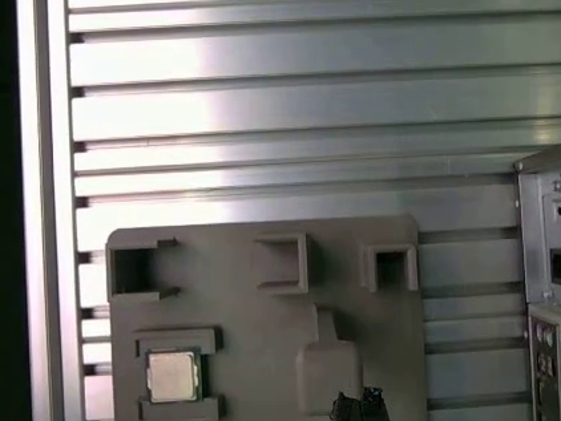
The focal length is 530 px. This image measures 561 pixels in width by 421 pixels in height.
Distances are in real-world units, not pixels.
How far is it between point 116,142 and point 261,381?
20.1cm

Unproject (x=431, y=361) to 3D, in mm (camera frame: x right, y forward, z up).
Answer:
(108, 368, -109)

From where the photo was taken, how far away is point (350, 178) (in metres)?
0.378

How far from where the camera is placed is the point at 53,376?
389 mm

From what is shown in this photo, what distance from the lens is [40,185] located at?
39.4 cm

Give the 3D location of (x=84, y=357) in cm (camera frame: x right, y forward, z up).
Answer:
(-13.9, 38.6, -10.5)

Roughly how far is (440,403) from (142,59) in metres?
0.329

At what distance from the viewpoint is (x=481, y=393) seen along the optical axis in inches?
14.34

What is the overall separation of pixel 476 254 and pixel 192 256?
0.667ft

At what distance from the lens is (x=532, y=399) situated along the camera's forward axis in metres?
0.362

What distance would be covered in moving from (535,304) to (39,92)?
385 mm

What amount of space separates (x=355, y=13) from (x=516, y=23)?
0.120 meters

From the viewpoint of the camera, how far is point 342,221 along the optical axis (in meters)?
0.371

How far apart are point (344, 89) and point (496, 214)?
5.63 inches

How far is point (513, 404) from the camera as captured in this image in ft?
1.189

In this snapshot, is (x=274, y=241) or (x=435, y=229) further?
(x=435, y=229)

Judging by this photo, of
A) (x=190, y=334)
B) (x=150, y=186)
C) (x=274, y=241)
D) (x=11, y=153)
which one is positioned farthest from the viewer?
(x=11, y=153)

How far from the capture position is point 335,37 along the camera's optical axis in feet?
1.257

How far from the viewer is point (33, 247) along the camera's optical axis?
392 mm

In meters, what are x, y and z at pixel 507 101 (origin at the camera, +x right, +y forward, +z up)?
(0.167, 0.372, 0.080)

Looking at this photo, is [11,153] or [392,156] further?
[11,153]

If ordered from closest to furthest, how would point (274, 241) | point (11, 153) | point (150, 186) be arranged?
point (274, 241), point (150, 186), point (11, 153)

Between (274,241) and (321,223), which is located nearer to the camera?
(274,241)
